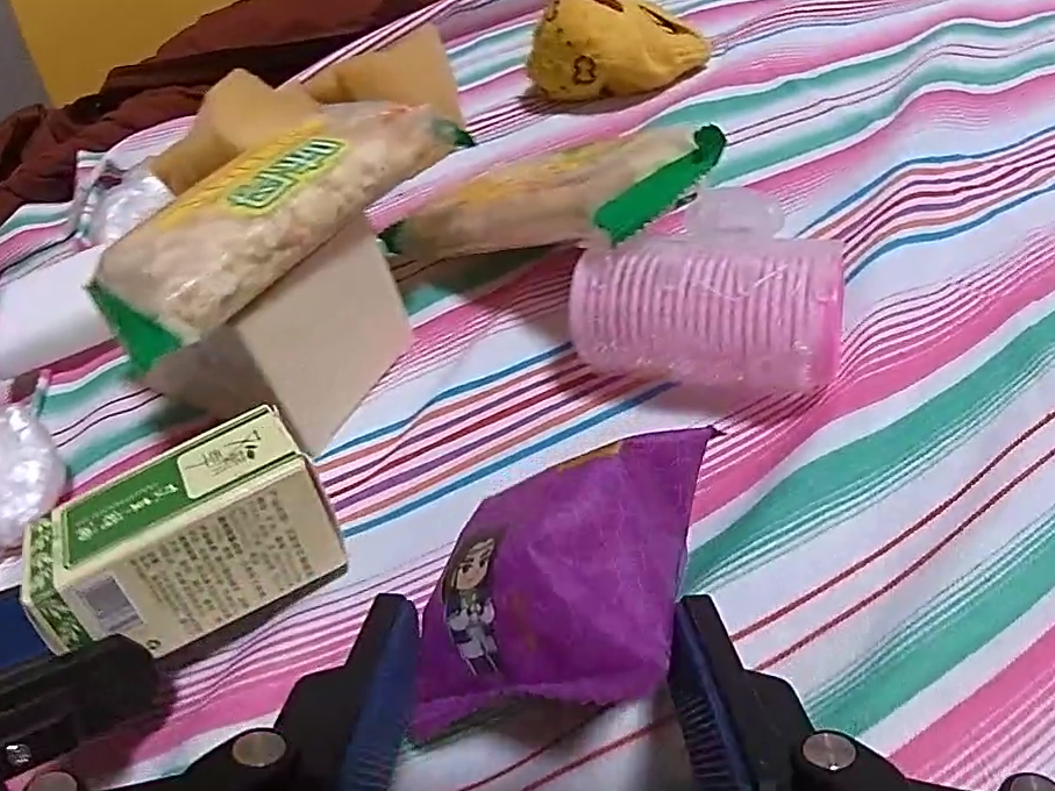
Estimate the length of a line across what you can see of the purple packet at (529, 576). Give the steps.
True size ≈ 3.8 cm
Edge pixels: (448, 561), (674, 604)
Size in pixels = √((674 − 448)² + (604 − 561)²) = 230 px
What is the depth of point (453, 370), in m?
0.20
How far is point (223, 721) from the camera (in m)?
0.14
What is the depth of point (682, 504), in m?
0.12
